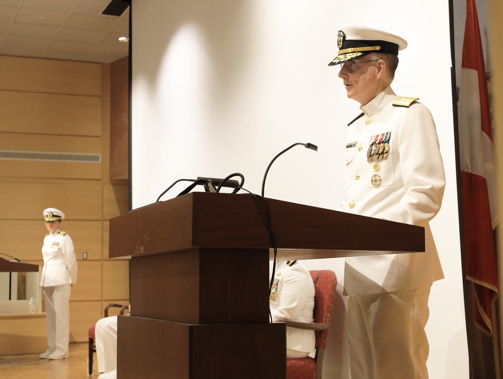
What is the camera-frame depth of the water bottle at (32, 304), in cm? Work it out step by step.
Edge pixels: (31, 296), (32, 313)
True size across the view ~ 20.5 cm
Size in the image = sqrt((32 - 31)**2 + (313 - 296)**2) = 17 px
Focal length ~ 1050 px
Distance = focal length * true size / size in the image = 1050 * 20.5 / 17 = 1266.2 cm
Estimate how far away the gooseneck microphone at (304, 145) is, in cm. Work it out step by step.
Edge pixels: (260, 194), (316, 145)
True size across the view ~ 32.6 cm
Size in the image = sqrt((316 - 260)**2 + (194 - 145)**2) = 74 px
Distance = focal length * true size / size in the image = 1050 * 32.6 / 74 = 462.6 cm
